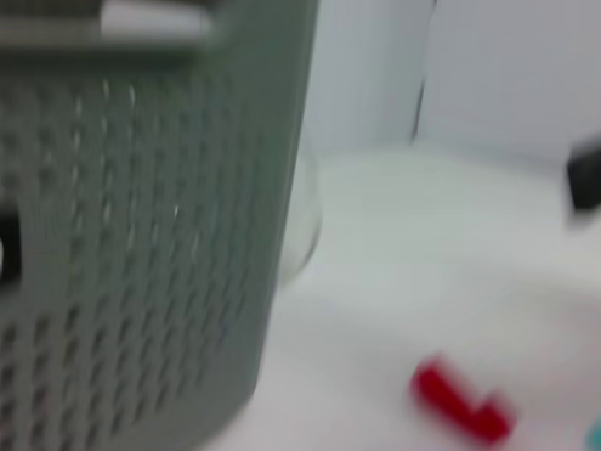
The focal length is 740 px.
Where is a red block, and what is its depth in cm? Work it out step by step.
Position in the image: (461, 402)
Edge pixels: (415, 373), (511, 431)
Span in pixels = sqrt((511 - 415)**2 + (431 - 373)**2) = 112 px
True span ~ 4.9 cm
Distance = focal length * true span / span in pixels = 740 * 4.9 / 112 = 32.4 cm
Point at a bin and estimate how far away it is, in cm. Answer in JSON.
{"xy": [113, 240], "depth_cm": 22.5}
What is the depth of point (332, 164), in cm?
77.2
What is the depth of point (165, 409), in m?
0.267
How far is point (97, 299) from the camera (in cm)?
22.6
